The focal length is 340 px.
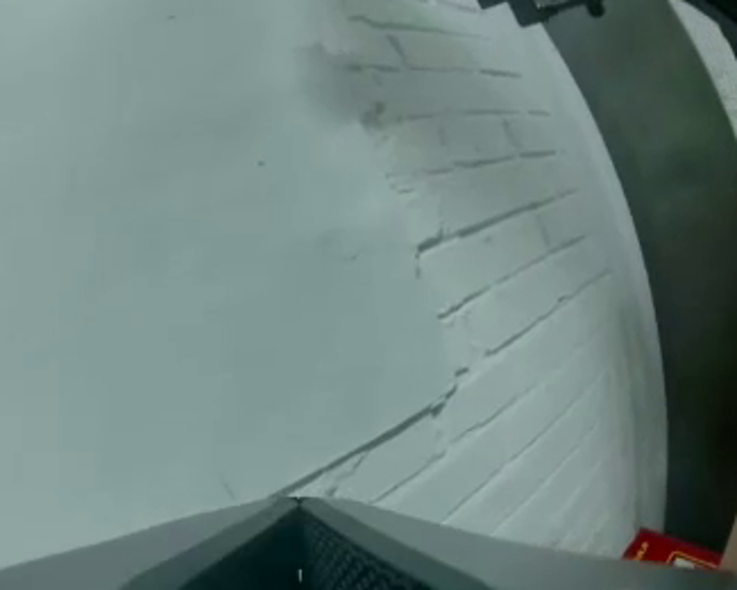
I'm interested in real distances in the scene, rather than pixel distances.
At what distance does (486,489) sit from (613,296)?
442 millimetres

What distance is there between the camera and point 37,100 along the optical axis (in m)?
0.163

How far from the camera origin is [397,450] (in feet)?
0.949

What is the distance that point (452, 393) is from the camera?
330mm

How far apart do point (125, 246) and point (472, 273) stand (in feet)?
1.047

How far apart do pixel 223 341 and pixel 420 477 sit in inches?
8.80

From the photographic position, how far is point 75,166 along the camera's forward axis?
0.582 feet

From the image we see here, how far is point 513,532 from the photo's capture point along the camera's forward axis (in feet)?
1.221

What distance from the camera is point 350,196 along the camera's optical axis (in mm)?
292

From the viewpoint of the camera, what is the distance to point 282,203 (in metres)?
0.257

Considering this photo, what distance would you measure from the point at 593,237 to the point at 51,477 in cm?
74.6

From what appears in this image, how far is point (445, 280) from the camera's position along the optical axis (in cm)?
34.1

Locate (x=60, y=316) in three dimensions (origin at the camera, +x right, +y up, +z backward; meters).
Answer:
(-0.192, -0.008, -0.163)

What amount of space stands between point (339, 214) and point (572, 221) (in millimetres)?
417

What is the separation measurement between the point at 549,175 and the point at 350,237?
1.241 ft

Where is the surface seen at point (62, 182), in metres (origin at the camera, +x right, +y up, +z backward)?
(-0.198, 0.083, -0.172)

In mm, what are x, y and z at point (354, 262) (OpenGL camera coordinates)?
(-11, 27, -285)

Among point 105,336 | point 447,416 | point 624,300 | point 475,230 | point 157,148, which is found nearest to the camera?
point 105,336

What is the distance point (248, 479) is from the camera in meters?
0.215

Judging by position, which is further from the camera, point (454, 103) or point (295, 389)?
point (454, 103)

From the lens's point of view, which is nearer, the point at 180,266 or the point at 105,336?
the point at 105,336

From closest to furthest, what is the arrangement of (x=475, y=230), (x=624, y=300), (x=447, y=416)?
(x=447, y=416)
(x=475, y=230)
(x=624, y=300)

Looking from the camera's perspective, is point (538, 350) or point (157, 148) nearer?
point (157, 148)
